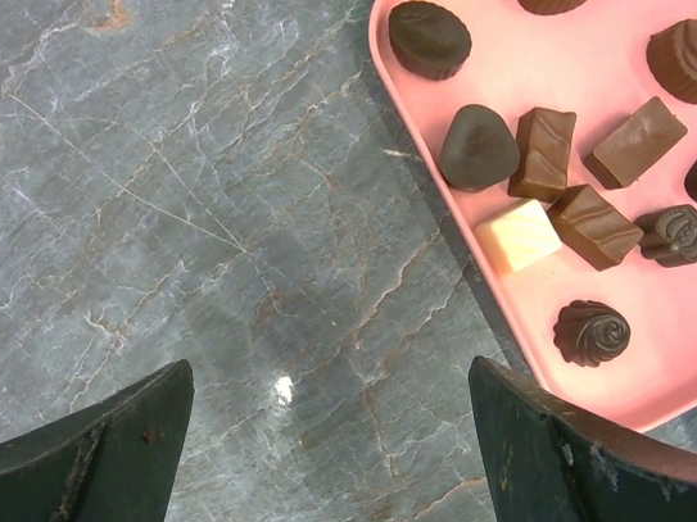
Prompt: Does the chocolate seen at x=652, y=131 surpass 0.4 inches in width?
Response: yes

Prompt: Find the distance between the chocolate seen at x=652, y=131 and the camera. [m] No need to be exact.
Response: 0.20 meters

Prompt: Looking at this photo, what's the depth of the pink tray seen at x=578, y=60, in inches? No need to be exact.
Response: 9 inches

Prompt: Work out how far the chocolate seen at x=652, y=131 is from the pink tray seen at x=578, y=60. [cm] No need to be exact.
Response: 5 centimeters

